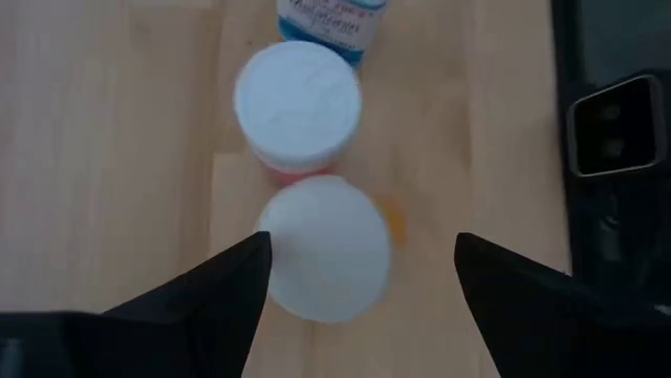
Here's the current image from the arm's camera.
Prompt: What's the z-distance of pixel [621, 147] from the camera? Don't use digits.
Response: Sixteen centimetres.

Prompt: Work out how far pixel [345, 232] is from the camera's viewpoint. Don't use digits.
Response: Ten centimetres.

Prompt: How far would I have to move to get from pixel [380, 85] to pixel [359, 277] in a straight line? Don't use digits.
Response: Twelve centimetres.

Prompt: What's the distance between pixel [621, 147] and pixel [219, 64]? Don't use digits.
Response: Twenty centimetres.

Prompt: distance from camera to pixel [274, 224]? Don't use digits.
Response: Eleven centimetres.

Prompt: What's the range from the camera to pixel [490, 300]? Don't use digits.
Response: Nine centimetres.

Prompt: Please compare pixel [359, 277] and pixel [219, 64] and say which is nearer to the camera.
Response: Pixel [359, 277].

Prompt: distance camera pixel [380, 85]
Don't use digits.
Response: Nineteen centimetres.

